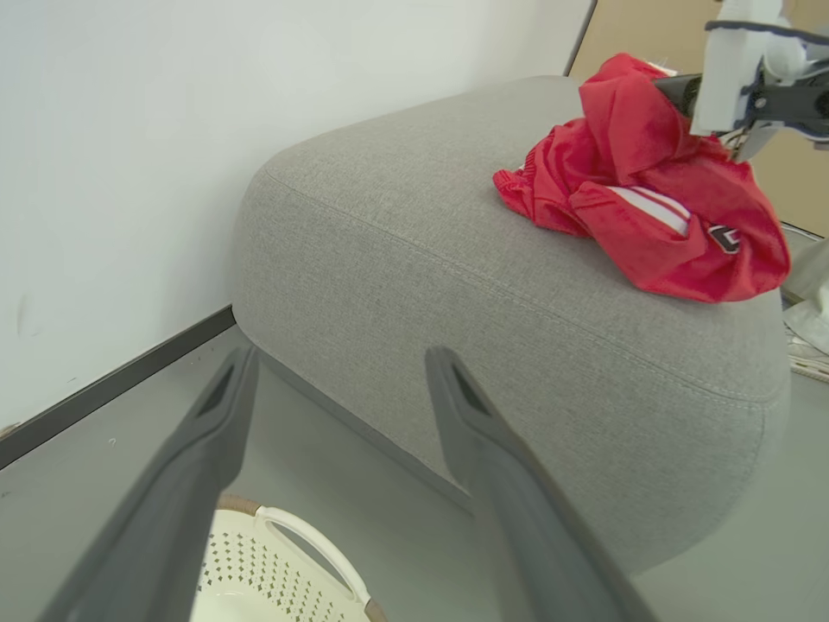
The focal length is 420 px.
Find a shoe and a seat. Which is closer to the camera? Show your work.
Shoe: at (817, 364), depth: about 81.2 cm
Seat: at (490, 303), depth: about 33.8 cm
Compare the depths: 33.8 < 81.2
Answer: seat
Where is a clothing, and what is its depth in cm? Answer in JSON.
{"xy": [649, 208], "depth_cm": 28.1}
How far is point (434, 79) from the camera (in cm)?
83.6
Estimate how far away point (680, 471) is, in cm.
29.4
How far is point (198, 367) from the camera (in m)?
0.644
